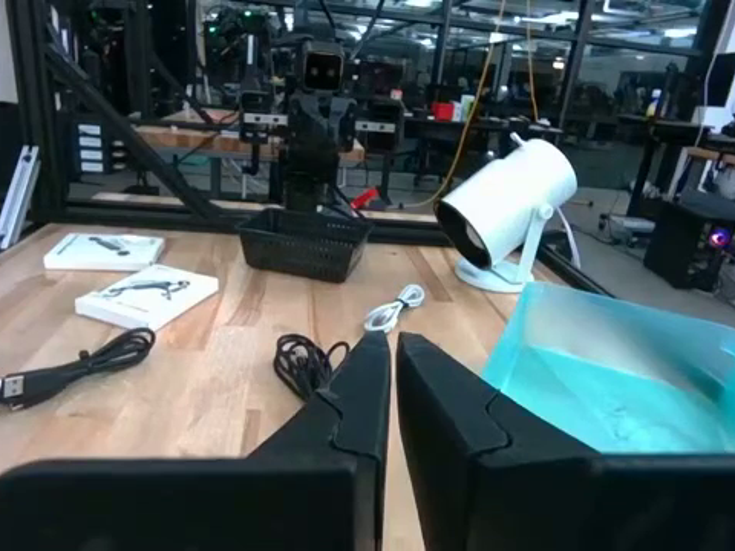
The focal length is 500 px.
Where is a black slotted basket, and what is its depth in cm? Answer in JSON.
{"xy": [300, 244], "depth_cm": 59.6}
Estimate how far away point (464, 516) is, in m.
0.066
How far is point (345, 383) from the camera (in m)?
0.079
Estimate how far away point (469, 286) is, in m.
0.632
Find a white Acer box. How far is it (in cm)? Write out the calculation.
Location: (86, 251)
Opposite edges: (51, 250), (158, 254)
Apparent size = √((158 − 51)² + (254 − 250)²) = 107 px
Physical size ≈ 12.3 cm
Depth = focal length × physical size ÷ apparent size = 500 × 12.3 ÷ 107 = 57.5 cm
